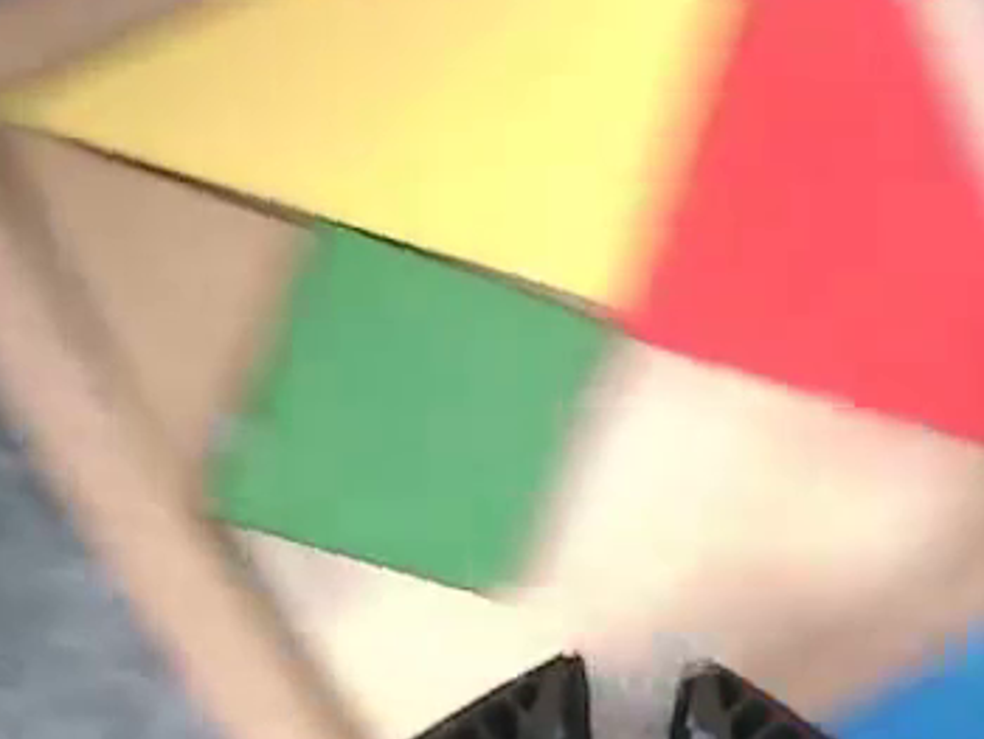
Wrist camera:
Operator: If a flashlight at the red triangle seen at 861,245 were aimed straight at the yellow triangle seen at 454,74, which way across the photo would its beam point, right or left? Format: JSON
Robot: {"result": "left"}
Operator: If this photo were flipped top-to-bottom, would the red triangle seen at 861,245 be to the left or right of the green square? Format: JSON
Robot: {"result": "right"}
